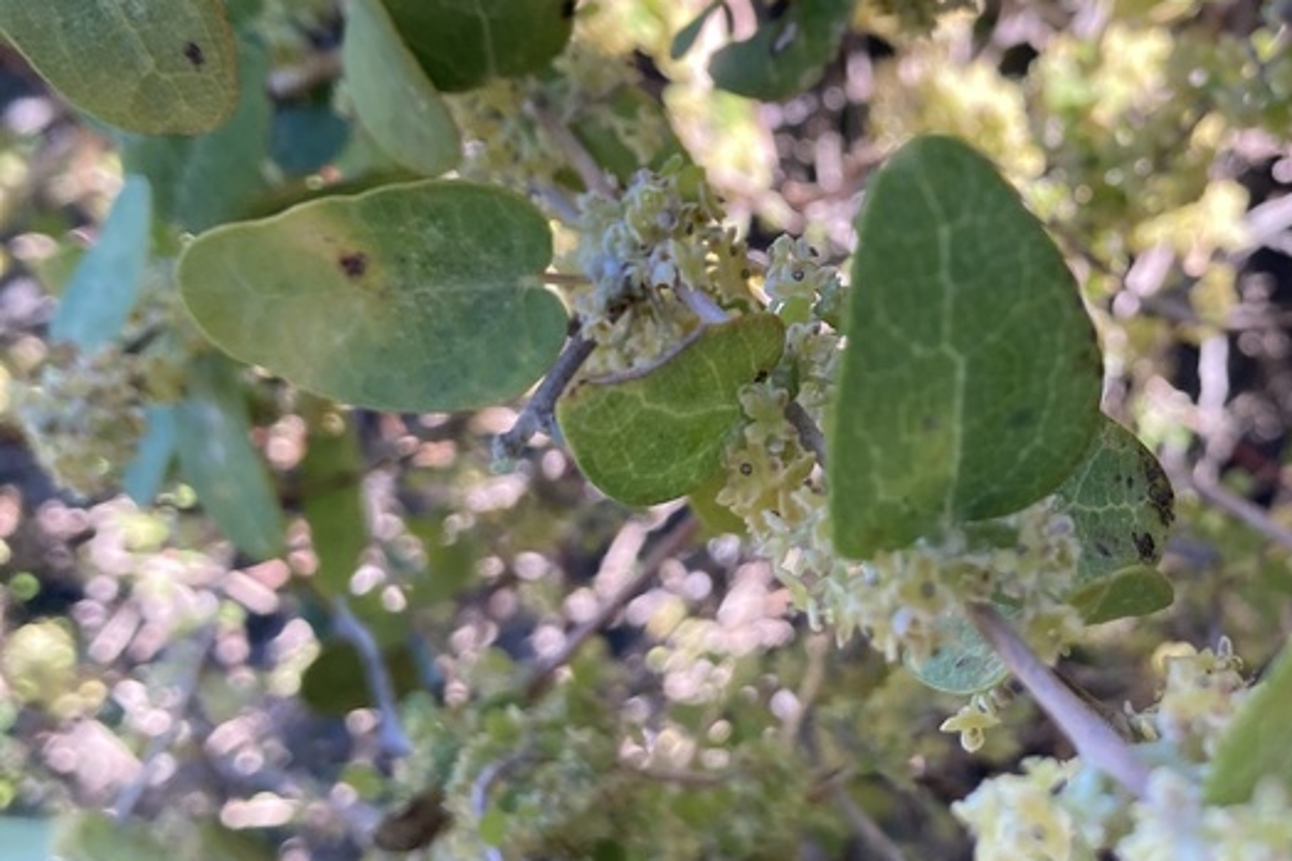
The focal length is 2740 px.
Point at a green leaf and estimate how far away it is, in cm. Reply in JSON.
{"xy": [955, 356], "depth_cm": 21.8}
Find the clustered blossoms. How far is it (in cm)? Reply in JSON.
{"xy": [1177, 844], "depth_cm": 19.0}
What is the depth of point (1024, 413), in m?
0.225
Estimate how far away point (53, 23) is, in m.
0.278
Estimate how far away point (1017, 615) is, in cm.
22.6
